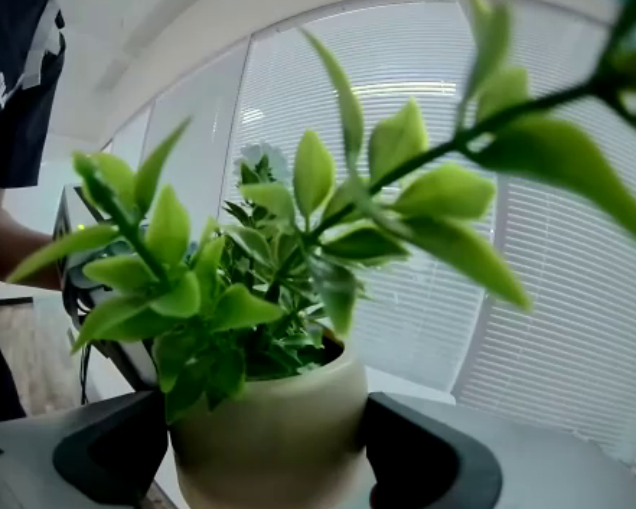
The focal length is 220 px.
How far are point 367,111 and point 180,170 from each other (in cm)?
100.7

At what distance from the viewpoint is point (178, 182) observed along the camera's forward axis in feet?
3.505

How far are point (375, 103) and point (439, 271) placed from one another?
58.4cm

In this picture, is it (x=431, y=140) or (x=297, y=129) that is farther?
(x=297, y=129)

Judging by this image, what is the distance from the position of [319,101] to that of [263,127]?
0.841 ft

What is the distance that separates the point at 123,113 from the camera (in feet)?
4.914

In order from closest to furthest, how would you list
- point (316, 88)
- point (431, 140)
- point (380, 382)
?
1. point (380, 382)
2. point (431, 140)
3. point (316, 88)

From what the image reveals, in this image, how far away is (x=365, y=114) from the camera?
27.75 inches

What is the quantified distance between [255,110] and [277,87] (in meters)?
0.138

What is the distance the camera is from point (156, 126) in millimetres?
1227

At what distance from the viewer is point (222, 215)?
91.5cm

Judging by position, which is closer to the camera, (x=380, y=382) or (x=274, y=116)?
(x=380, y=382)

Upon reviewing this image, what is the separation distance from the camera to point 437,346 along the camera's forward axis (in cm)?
62.5

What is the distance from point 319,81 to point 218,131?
53.5cm

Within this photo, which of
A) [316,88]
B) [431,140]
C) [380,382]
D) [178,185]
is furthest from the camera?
[178,185]

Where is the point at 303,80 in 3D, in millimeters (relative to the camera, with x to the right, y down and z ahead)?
(-26, -717, 787)

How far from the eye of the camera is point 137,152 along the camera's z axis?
1341 millimetres

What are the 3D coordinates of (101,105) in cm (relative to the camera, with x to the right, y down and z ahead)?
(-235.5, -188.2, 152.0)

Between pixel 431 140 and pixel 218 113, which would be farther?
pixel 218 113

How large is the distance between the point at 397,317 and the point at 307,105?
0.826 m

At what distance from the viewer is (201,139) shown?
0.999 m

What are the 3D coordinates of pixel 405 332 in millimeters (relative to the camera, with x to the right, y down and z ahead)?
(285, 237, 660)

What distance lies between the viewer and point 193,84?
1.065 m
